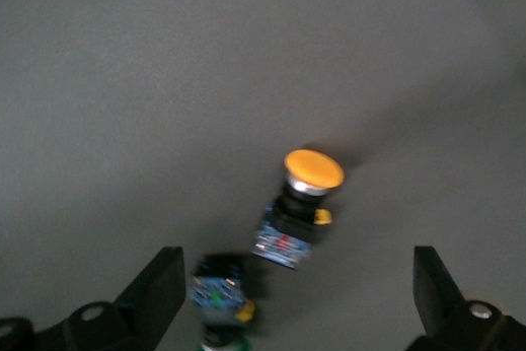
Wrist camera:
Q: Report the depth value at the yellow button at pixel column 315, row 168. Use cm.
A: approximately 25.5 centimetres
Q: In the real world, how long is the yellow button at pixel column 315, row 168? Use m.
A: approximately 0.040 metres
